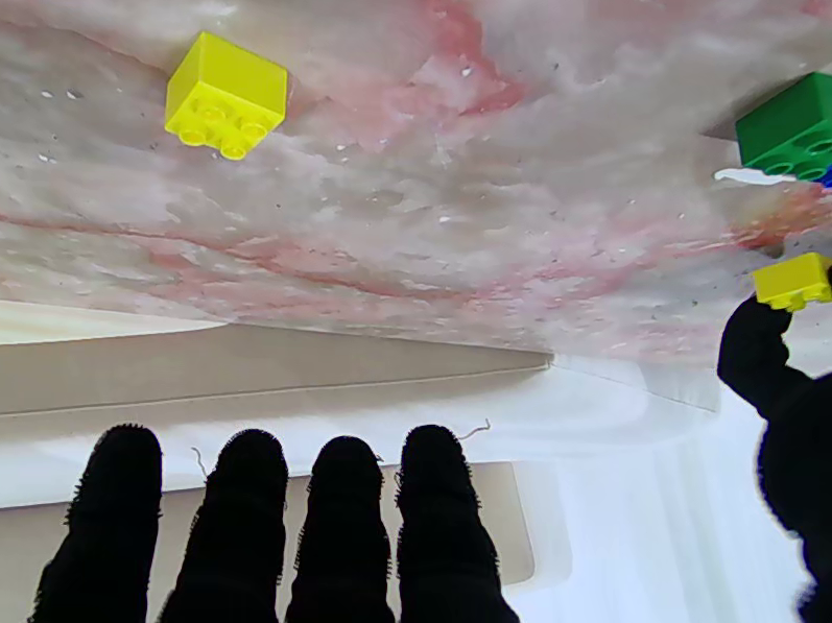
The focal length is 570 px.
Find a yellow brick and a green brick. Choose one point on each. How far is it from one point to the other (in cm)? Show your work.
Yellow brick: at (229, 87), depth: about 18.6 cm
Green brick: at (823, 123), depth: about 19.4 cm
Gap in the image plane: about 20.3 cm
Depth gap = 19.4 - 18.6 = 0.8 cm
Straight-line distance = sqrt(gap in the image plane^2 + depth gap^2) = sqrt(20.3^2 + 0.8^2) = 20.3 cm
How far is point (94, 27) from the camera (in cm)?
18.3
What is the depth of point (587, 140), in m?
0.236
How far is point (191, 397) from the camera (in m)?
0.504
